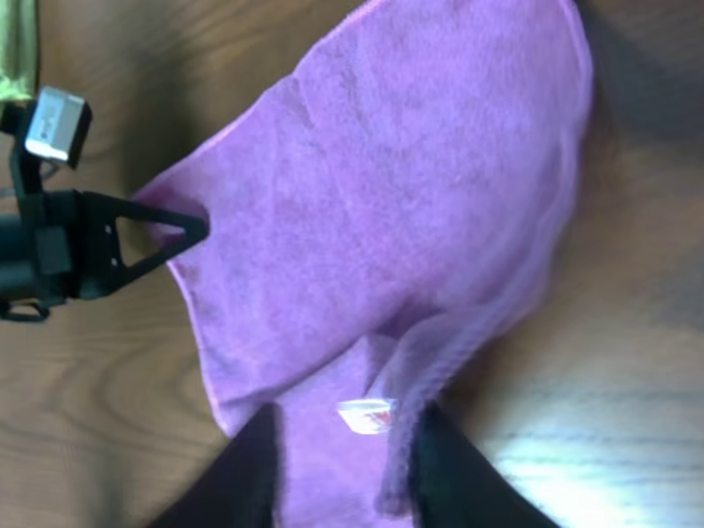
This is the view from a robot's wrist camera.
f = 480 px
- Tell me the sideways offset of the cloth at x=380, y=189 relative to the end effector. Tell me briefly.
- I'd say 0.022 m right.
- So how far away from us is the cloth at x=380, y=189 in this picture? Tell me briefly.
- The cloth at x=380, y=189 sits about 0.260 m away.
